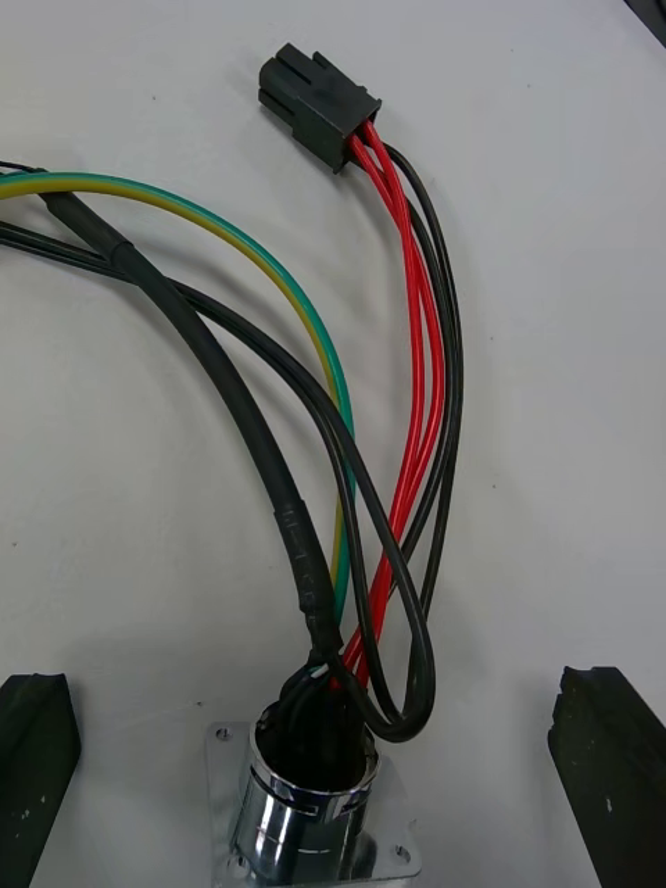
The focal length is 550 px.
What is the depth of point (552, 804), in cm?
11.3
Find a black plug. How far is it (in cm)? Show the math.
Location: (318, 103)
Opposite edges: (268, 59), (353, 133)
Apparent size = sqrt((353 - 268)**2 + (133 - 59)**2) = 113 px
Actual size ~ 2.6 cm
Depth = focal length * actual size / apparent size = 550 * 2.6 / 113 = 12.7 cm
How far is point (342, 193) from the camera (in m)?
0.125
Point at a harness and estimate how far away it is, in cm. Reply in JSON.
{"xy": [347, 416], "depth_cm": 11.1}
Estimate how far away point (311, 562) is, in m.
0.091
